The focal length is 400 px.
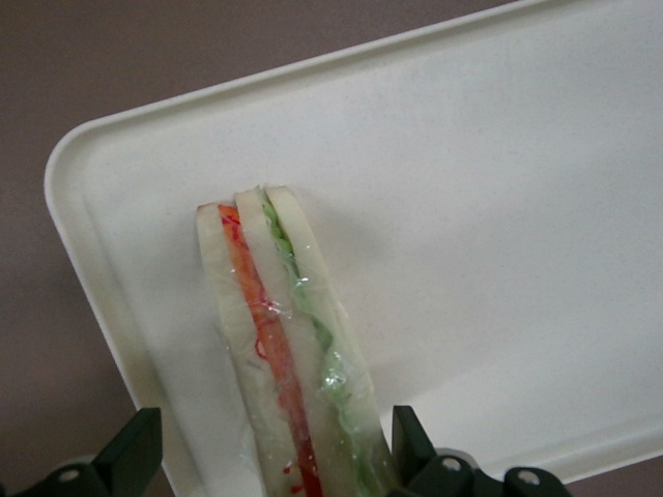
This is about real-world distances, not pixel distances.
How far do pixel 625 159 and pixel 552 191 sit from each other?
43 mm

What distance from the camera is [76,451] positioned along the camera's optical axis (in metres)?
0.226

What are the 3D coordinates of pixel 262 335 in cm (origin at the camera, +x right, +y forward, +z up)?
(-2.6, 14.4, -2.9)

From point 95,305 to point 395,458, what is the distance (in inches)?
6.31

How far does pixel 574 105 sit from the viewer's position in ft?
0.685

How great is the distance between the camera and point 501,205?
21.6 cm

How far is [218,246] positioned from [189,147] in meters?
0.065

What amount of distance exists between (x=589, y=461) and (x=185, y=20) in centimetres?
33.8

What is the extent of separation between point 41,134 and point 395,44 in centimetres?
17.7

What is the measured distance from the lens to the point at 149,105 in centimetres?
19.0

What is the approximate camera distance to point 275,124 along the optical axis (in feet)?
0.653

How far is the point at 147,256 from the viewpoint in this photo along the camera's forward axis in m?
0.206

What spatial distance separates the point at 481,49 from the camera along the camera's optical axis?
20.0 centimetres

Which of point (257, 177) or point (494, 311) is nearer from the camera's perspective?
point (257, 177)

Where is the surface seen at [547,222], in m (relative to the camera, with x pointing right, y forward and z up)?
(0.117, 0.220, 0.017)

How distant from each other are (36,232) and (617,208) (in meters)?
0.309

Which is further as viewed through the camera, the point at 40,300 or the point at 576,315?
the point at 576,315

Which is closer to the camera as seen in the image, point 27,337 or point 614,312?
point 27,337

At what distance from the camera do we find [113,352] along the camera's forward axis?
0.675 feet

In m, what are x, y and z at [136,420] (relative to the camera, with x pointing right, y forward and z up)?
(-0.063, 0.127, -0.053)

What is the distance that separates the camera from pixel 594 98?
0.209m
